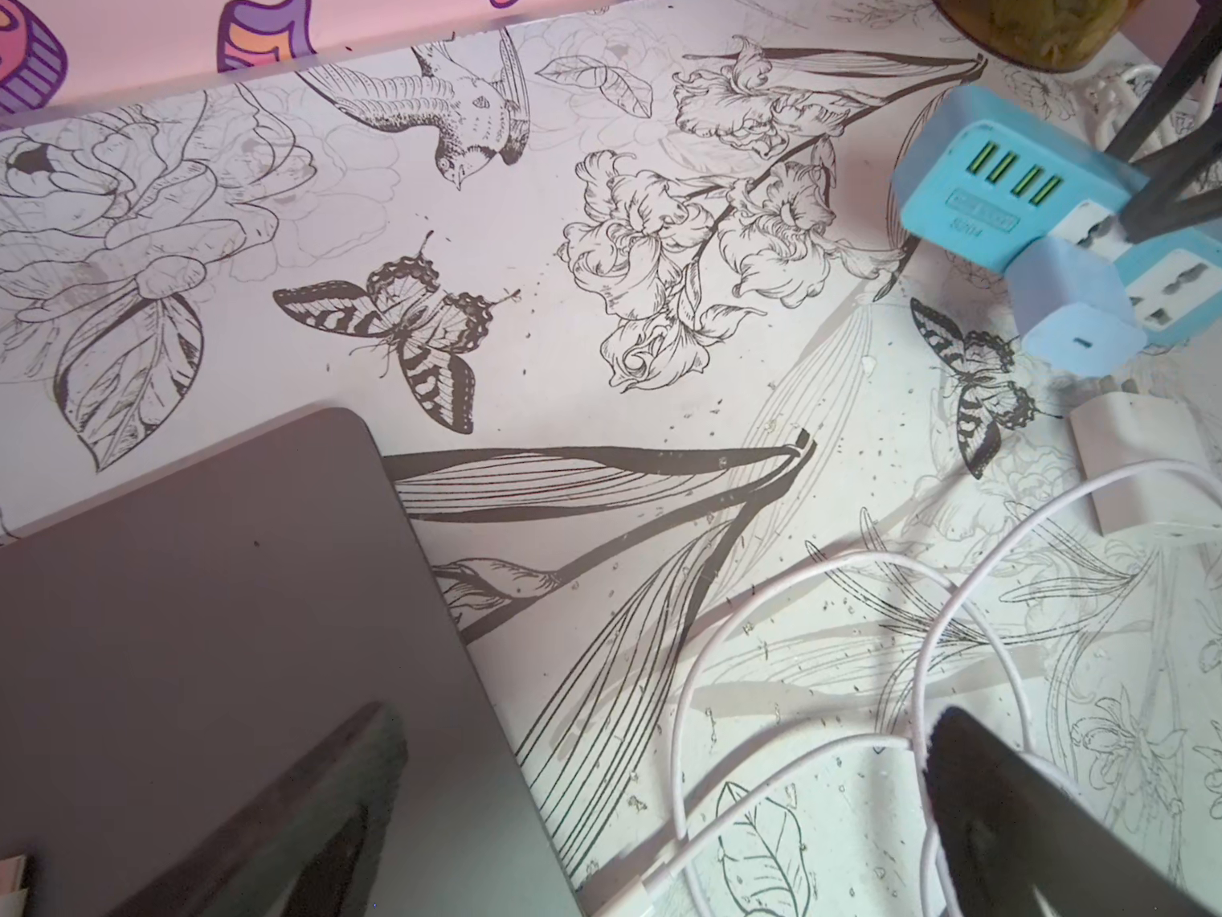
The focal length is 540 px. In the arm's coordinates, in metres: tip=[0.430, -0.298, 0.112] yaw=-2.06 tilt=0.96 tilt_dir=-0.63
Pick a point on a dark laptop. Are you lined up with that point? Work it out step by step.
Dark laptop: pixel (171, 609)
Spot straight below the gripper: (614, 732)
Offset right in the image ~ -0.135 m
Offset up in the image ~ 0.031 m
Image right, in the arm's axes = (cos(yaw), sin(yaw)) = (cos(-2.06), sin(-2.06)) = (-0.470, -0.883)
Image up, in the arm's axes = (-sin(yaw), cos(yaw)) = (0.883, -0.470)
Move = offset right * image right + offset up * image up = -0.135 * (-0.470, -0.883) + 0.031 * (0.883, -0.470) = (0.091, 0.105) m
Goal = tip + move = (0.430, -0.298) + (0.091, 0.105) = (0.521, -0.193) m
Distance to move = sqrt(0.091**2 + 0.105**2) = 0.139 m
Lined up (within 0.02 m)? 0.139 >= 0.02, so no
